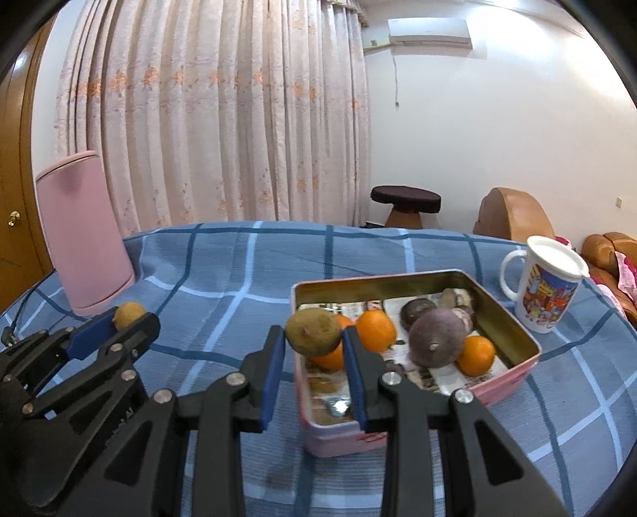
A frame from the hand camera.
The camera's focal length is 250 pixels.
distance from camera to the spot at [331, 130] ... 180.1cm
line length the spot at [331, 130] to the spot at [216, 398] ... 213.8cm
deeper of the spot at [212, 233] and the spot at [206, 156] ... the spot at [206, 156]
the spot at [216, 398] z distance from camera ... 6.5cm
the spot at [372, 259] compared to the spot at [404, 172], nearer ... the spot at [372, 259]
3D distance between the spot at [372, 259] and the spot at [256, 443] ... 24.8cm
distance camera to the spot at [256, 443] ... 13.6cm
